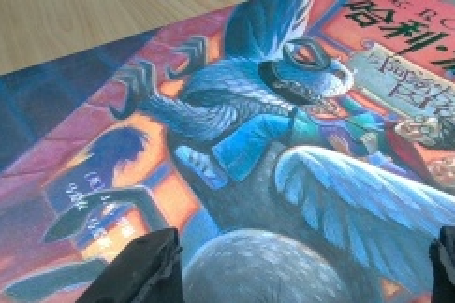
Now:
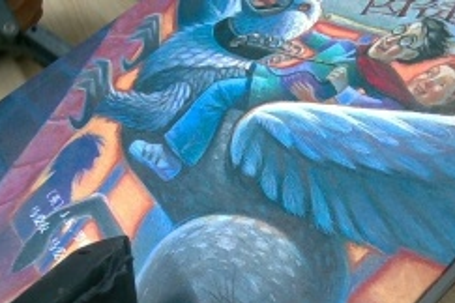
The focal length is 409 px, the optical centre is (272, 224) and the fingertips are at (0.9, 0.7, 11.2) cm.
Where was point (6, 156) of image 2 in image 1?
[36, 125]
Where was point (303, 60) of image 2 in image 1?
[339, 118]
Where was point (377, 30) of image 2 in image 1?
[401, 113]
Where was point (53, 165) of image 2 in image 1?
[91, 148]
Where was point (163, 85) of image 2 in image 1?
[210, 102]
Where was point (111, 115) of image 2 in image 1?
[155, 115]
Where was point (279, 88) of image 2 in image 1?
[318, 136]
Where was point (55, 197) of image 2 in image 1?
[94, 179]
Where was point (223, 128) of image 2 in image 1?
[268, 156]
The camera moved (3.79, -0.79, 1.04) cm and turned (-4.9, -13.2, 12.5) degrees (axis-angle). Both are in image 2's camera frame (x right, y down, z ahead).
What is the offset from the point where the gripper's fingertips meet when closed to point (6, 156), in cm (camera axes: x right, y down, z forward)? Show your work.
Same point in image 1: (36, 125)
Lens distortion: small
Without the rotation = (36, 125) rotated by (4.9, 13.2, -12.5) degrees = (128, 139)
Disparity in x = 128 - 6 = 122 px
Pixels from centre = 128 - 272 = -144 px
Depth = (focal length * move right - pixels from centre * move ahead) / disparity = (409 * 3.79 - (-144) * 1.04) / 122 = (1550.11 - (-149.76)) / 122 = 1699.87 / 122 = 13.9 cm
Right of the camera = (x - centre x) * depth / focal length = (6 - 272) * 13.9 / 409 = -9.0 cm
Down from the camera = (y - centre y) * depth / focal length = (156 - 224) * 13.9 / 409 = -2.3 cm
Offset = (right, down, depth) - fingertips = (-9.0, -2.3, 13.9) - (0.9, 0.7, 11.2) = (-9.9, -3.0, 2.7) cm
Between the fingers? no
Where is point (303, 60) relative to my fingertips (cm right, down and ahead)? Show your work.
Same point in image 1: (339, 118)
Lens distortion: small
Without the rotation = (339, 118) rotated by (4.9, 13.2, -12.5) degrees = (412, 48)
Disparity in x = 412 - 303 = 109 px
Pixels from centre = 412 - 272 = 140 px
Depth = (focal length * move right - pixels from centre * move ahead) / disparity = (409 * 3.79 - 140 * 1.04) / 109 = (1550.11 - 145.6) / 109 = 1404.51 / 109 = 12.9 cm
Right of the camera = (x - centre x) * depth / focal length = (303 - 272) * 12.9 / 409 = 1.0 cm
Down from the camera = (y - centre y) * depth / focal length = (60 - 224) * 12.9 / 409 = -5.2 cm
Offset = (right, down, depth) - fingertips = (1.0, -5.2, 12.9) - (0.9, 0.7, 11.2) = (0.1, -5.9, 1.7) cm
Between the fingers? no
